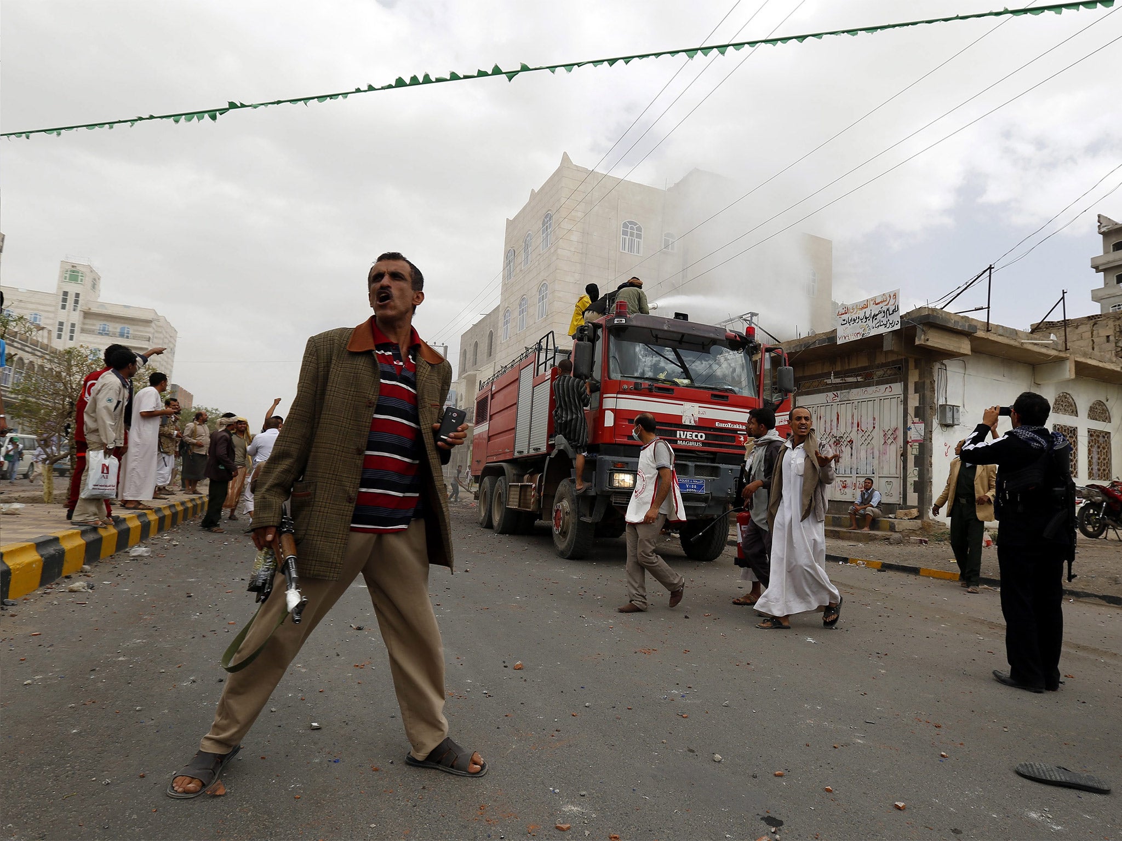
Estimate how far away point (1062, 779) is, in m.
2.867
